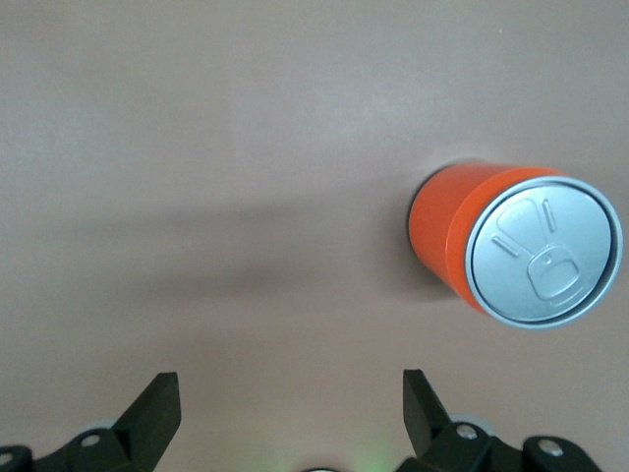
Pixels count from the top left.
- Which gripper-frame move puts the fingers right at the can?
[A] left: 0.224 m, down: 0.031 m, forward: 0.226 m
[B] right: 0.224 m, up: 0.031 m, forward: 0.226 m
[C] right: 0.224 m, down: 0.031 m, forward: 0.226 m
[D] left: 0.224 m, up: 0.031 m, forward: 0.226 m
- B
